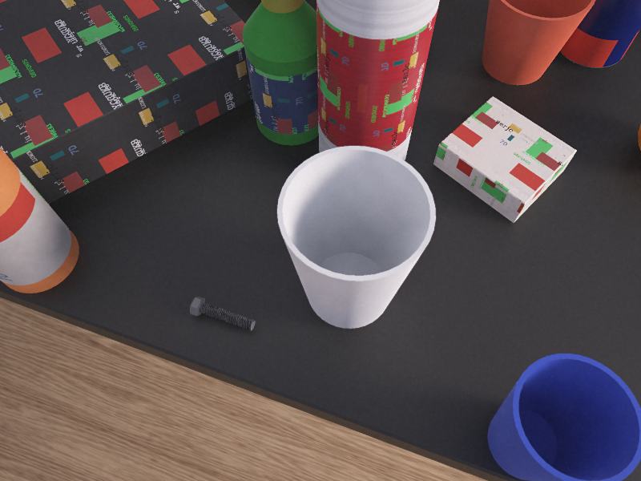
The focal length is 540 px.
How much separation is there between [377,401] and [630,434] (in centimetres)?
14.9

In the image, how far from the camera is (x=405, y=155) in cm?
45.5

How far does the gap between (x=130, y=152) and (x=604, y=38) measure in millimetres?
424

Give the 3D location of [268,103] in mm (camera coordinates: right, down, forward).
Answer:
(-42, -109, 429)

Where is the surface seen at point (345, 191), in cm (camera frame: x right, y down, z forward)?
(1.7, -3.2, 35.4)

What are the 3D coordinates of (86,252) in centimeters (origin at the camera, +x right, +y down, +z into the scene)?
(-18.2, 0.9, 42.0)

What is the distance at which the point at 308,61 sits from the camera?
39.2 cm

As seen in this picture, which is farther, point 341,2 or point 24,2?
point 24,2

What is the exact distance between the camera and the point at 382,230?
1.232 feet

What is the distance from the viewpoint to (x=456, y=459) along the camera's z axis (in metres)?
0.35

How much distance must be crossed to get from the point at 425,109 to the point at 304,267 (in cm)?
25.5

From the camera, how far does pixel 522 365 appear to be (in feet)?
1.23

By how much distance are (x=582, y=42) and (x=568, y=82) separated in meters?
0.04

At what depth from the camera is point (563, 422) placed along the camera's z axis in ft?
1.11

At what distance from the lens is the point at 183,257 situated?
417mm

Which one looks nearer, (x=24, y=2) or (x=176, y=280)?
(x=176, y=280)

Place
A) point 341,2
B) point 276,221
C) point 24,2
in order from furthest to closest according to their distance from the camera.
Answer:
1. point 24,2
2. point 276,221
3. point 341,2

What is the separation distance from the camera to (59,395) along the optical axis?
1.04 meters

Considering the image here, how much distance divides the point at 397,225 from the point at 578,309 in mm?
155

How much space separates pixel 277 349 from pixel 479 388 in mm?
142

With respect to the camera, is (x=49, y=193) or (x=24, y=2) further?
(x=24, y=2)

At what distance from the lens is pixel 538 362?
11.36 inches

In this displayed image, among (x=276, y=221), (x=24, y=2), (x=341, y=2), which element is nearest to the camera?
(x=341, y=2)
